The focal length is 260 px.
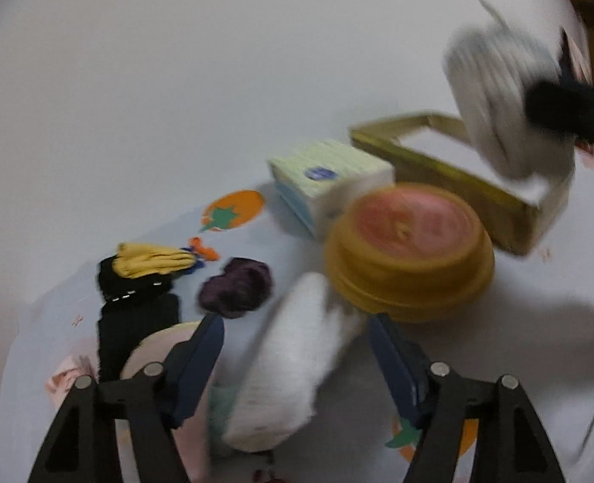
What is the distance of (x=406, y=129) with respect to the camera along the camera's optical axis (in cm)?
39.9

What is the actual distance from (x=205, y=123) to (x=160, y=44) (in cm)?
13.3

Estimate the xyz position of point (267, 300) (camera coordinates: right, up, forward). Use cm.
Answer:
(-2.2, -4.4, 19.1)

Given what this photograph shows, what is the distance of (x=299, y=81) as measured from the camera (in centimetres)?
32.4

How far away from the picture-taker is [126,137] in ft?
0.89

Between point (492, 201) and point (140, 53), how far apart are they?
405 millimetres

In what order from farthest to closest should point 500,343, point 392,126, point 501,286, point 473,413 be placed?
point 392,126 > point 501,286 > point 500,343 > point 473,413

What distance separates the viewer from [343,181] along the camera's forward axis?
21.2 cm

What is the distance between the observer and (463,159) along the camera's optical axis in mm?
312

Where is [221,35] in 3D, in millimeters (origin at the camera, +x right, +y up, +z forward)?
(-96, 265, 248)

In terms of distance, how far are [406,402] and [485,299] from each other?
0.432 ft

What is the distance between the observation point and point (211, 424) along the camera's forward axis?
11.8 centimetres

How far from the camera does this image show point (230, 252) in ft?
0.80

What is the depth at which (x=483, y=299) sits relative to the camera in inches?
5.88

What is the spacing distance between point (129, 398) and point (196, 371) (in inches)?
1.08

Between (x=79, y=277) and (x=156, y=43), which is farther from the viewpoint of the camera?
(x=79, y=277)

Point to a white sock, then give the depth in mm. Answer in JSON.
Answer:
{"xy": [290, 364], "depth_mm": 128}

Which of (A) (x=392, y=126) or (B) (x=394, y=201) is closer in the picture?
(B) (x=394, y=201)

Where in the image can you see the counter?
(537, 300)
